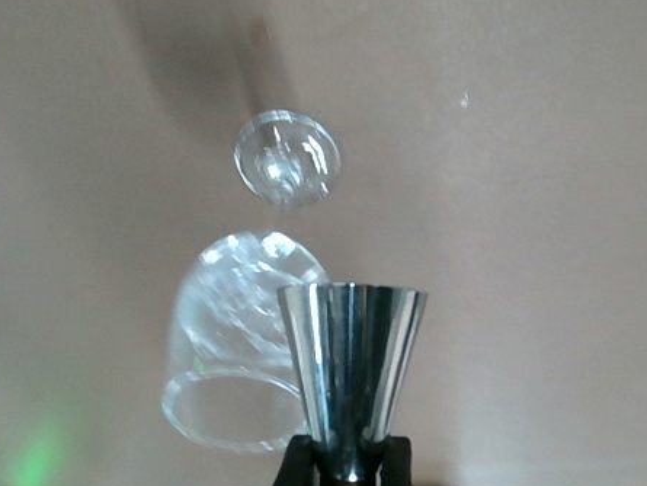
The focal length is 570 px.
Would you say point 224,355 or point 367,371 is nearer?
point 367,371

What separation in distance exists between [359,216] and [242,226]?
0.289 feet

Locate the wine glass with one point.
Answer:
(243, 338)

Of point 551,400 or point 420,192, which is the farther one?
point 551,400

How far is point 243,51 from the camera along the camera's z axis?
1.121 ft

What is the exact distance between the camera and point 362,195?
404 mm

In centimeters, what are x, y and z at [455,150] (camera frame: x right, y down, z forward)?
(8.9, -6.2, 37.4)

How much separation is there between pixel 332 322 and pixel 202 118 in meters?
0.265

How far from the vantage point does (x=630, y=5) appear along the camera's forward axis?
30.4 cm

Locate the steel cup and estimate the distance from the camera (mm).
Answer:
[352,361], 139 mm

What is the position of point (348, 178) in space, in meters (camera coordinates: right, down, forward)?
(0.018, -0.044, 0.394)

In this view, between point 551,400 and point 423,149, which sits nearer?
point 423,149

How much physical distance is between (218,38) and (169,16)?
28 millimetres

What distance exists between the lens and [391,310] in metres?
0.139

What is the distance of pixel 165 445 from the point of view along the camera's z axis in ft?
2.151

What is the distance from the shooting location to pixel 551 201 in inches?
15.53

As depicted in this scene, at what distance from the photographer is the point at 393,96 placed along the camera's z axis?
35.2 cm

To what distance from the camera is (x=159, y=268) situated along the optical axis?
1.524 feet

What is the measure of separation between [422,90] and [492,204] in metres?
0.103
